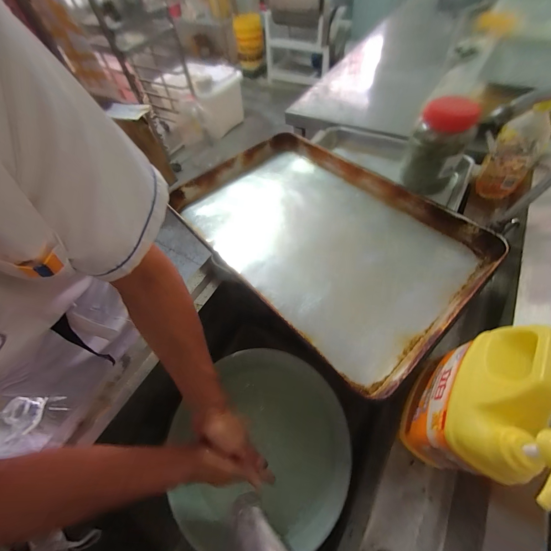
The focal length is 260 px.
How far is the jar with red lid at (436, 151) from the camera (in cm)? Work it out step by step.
Opposite edges: (461, 96), (418, 194)
Physical size ≈ 26.5 cm
Apparent size = √((461 - 418)² + (194 - 96)²) = 107 px
Depth = focal length × physical size / apparent size = 260 × 26.5 / 107 = 64.4 cm
